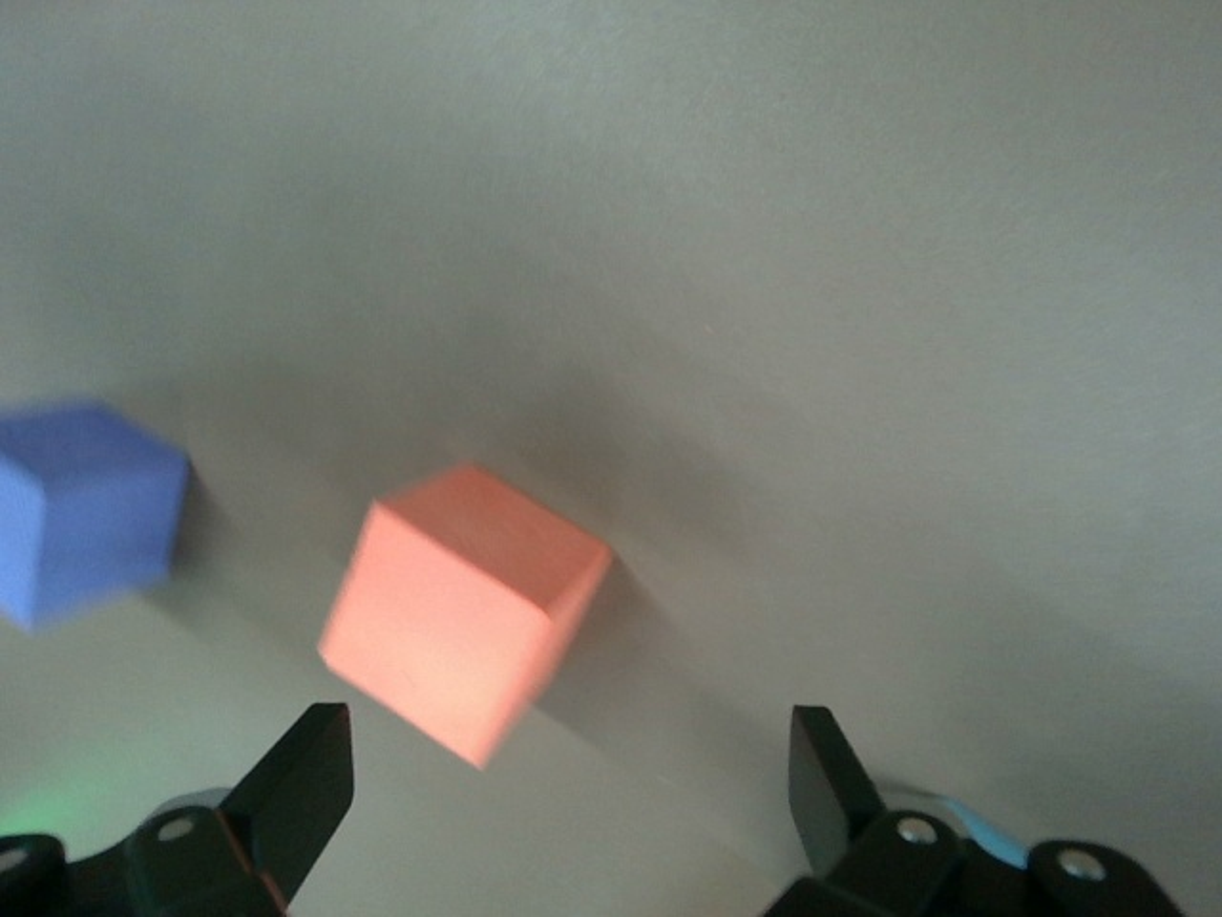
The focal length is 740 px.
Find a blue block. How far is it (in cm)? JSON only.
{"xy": [90, 486], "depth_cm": 27.2}
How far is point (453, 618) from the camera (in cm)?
21.6
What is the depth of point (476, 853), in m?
0.31
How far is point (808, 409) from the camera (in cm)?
23.3
